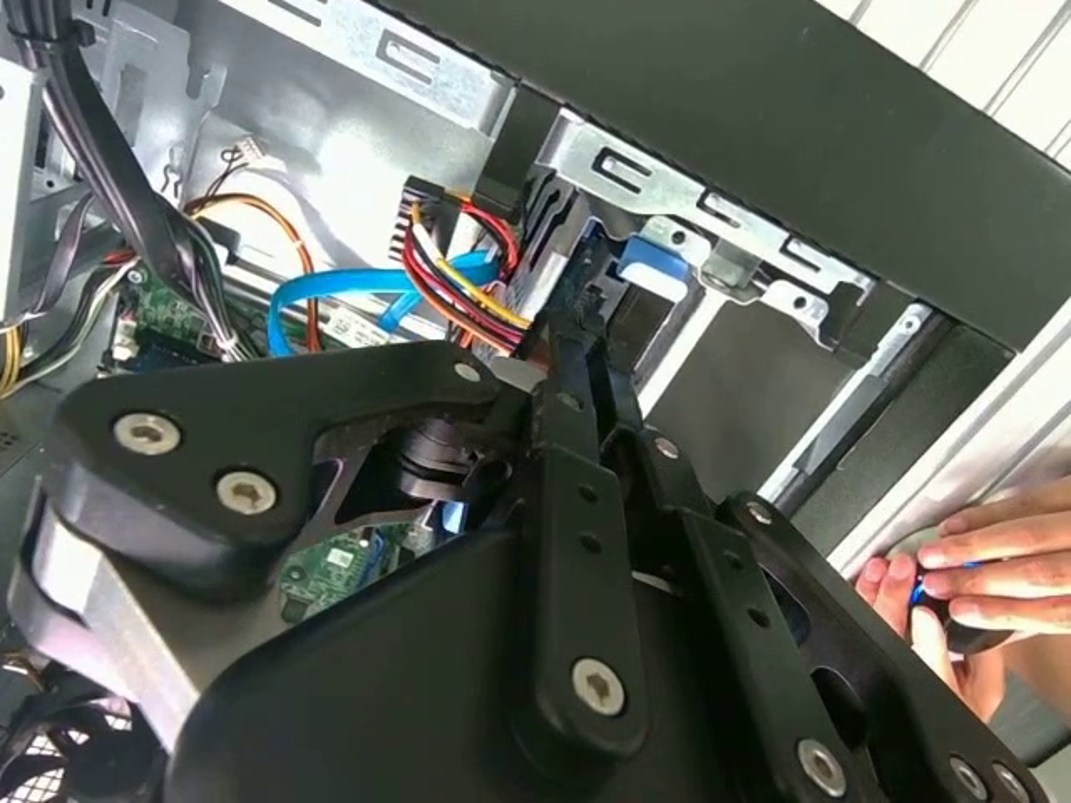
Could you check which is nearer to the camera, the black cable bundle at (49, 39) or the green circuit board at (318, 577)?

black cable bundle

